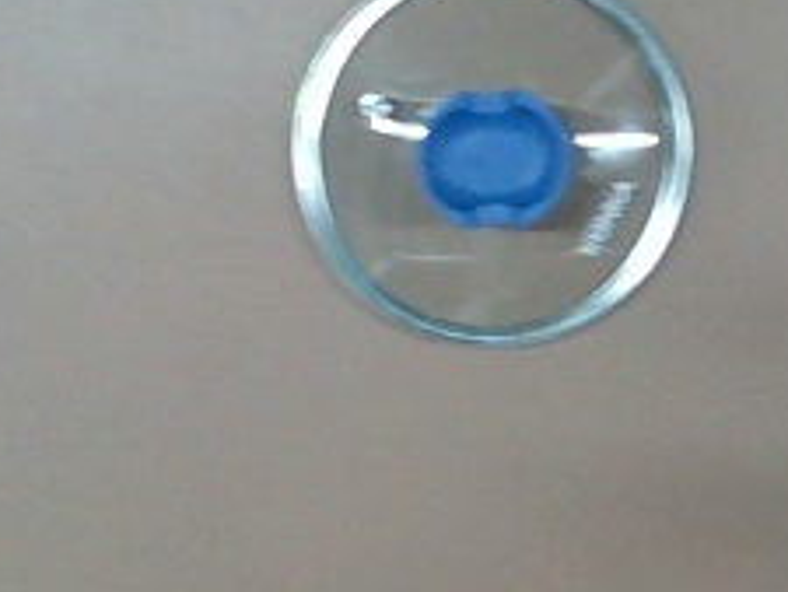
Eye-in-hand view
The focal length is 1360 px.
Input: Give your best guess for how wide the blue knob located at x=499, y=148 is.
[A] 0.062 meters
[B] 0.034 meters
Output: A
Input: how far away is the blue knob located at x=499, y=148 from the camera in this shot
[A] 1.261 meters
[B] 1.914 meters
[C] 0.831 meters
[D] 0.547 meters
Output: D
